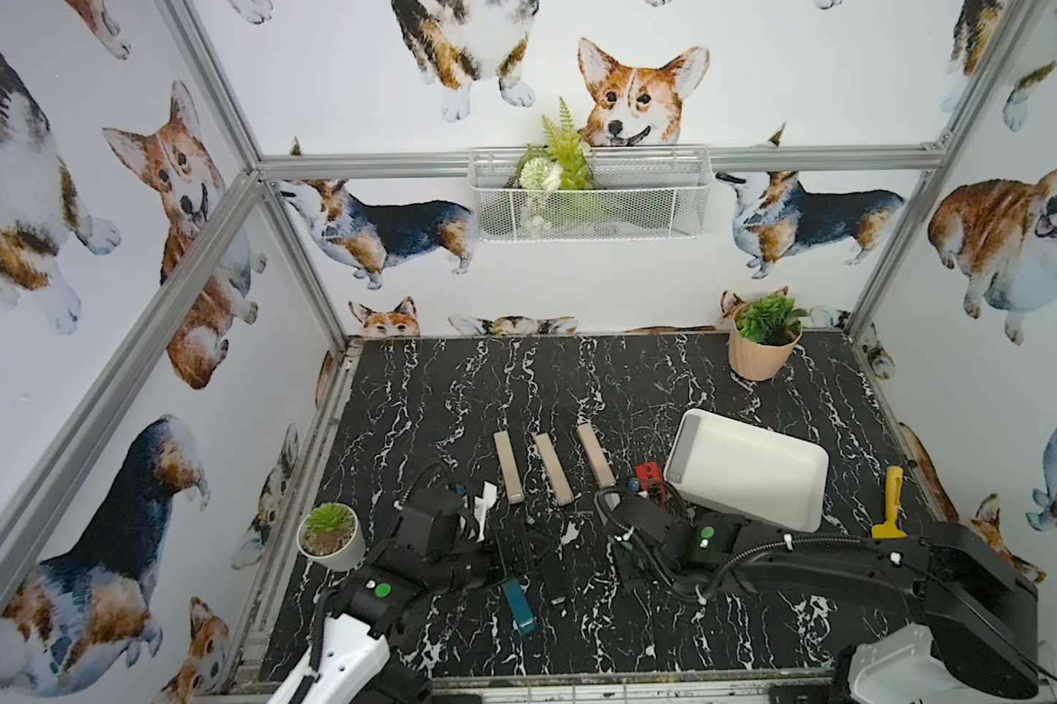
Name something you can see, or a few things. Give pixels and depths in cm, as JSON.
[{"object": "beige plier", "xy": [512, 473], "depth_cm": 98.6}, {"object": "black plier", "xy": [545, 546], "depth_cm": 72.4}, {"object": "small white potted succulent", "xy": [331, 535], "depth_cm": 84.8}]
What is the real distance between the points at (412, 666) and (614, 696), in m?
0.30
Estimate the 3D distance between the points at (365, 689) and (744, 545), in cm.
46.9
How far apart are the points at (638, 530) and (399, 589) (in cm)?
26.7
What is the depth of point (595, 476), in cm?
100.1
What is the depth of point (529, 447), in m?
1.05
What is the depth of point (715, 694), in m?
0.79
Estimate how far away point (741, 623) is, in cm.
84.0
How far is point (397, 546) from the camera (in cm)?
60.3
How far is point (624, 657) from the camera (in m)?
0.81
